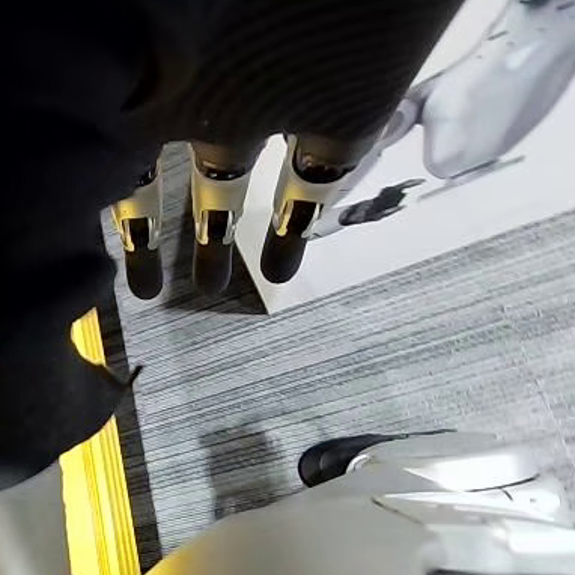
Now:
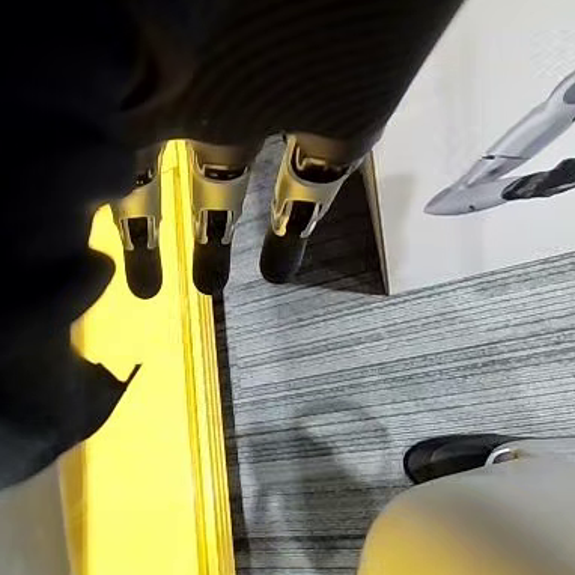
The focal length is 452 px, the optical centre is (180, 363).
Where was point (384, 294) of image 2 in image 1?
[264, 313]
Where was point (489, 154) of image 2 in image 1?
hidden
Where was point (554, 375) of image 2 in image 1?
[414, 375]
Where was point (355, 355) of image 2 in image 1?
[247, 373]
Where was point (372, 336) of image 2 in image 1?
[259, 353]
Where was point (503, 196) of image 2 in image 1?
[340, 222]
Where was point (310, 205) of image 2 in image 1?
on the gripper
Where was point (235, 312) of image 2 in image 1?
[134, 340]
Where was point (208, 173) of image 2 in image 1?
on the gripper
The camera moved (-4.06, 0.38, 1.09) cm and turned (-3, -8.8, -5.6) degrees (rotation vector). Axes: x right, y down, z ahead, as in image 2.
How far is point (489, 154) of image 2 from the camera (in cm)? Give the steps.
In image 1: hidden, so can't triangulate
Depth ≈ 29.4 cm
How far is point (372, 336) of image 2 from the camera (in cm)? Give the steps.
In image 1: (259, 353)
Lens distortion: small
Without the rotation = (259, 353) rotated by (3, 8.8, 5.6) degrees = (335, 340)
Disparity in x = 335 - 372 = -37 px
Pixels from centre = 335 - 180 = 155 px
Depth = (focal length · move right - pixels from centre · move ahead) / disparity = (452 · (-4.06) - 155 · 1.09) / (-37) = (-1835.12 - 168.95) / (-37) = -2004.07 / (-37) = 54.2 cm
